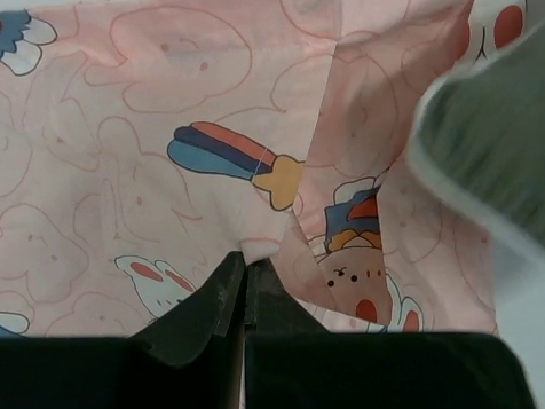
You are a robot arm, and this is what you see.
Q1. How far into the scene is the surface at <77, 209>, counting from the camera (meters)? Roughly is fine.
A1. Approx. 0.22 m

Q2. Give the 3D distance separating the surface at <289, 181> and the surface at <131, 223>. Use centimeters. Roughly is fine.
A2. Approx. 8 cm

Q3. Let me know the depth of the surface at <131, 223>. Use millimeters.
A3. Approx. 211 mm

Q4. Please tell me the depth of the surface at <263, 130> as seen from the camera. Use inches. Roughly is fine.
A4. Approx. 8 in

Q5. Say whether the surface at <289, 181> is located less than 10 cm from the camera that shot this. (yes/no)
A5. No

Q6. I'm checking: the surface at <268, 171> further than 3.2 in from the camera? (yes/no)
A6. Yes

